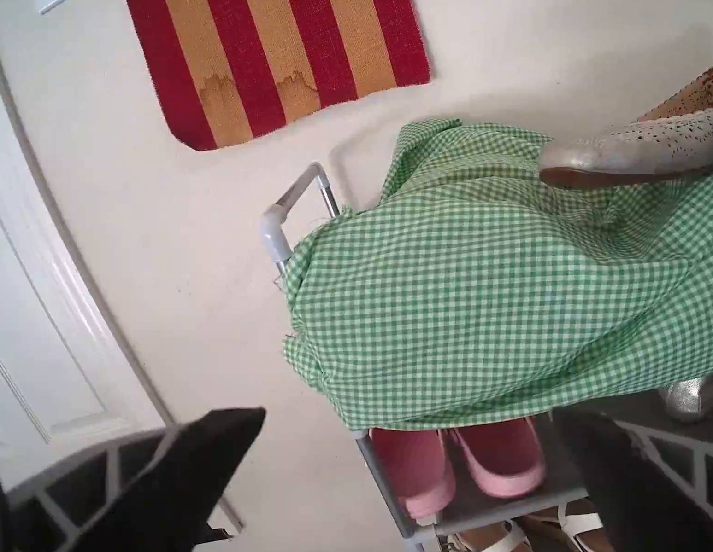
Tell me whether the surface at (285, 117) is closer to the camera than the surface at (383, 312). no
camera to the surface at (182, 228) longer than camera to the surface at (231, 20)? yes
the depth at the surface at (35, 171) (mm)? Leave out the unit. 642
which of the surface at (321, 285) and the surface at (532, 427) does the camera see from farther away surface at (532, 427)
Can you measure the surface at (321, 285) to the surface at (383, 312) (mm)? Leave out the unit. 47
